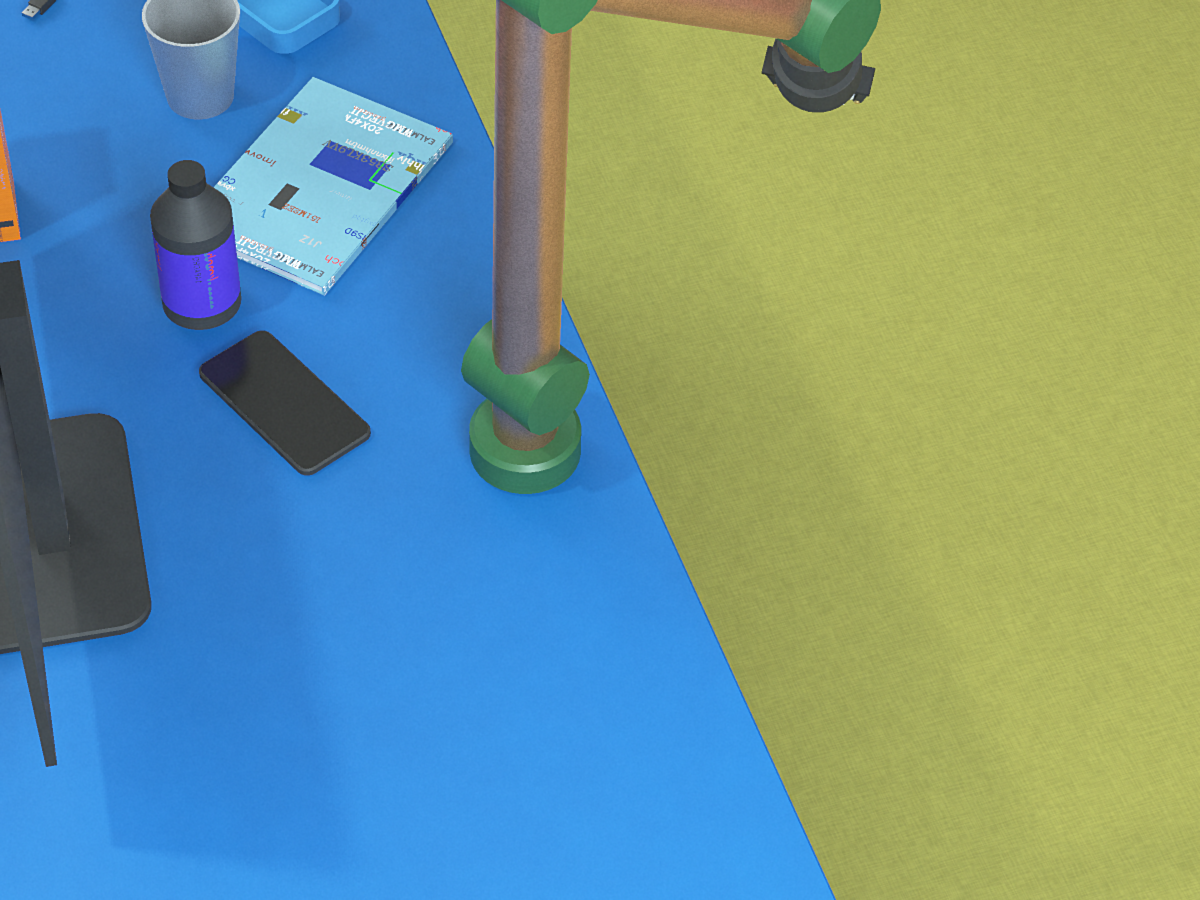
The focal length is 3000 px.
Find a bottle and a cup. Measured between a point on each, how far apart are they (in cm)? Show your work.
Bottle: at (195, 250), depth ≈ 241.5 cm
Cup: at (194, 53), depth ≈ 257.1 cm
Gap across the image ≈ 18.0 cm
Depth gap = 257.1 - 241.5 = 15.6 cm
Distance = √(gap across the image² + depth gap²) = √(18.0² + 15.6²) = 23.8 cm
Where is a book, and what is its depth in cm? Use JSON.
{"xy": [325, 182], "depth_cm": 258.5}
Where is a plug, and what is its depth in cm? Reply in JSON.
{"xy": [37, 8], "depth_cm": 272.4}
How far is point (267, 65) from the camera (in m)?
2.69
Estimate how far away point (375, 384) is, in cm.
245.4
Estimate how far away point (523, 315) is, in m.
2.25
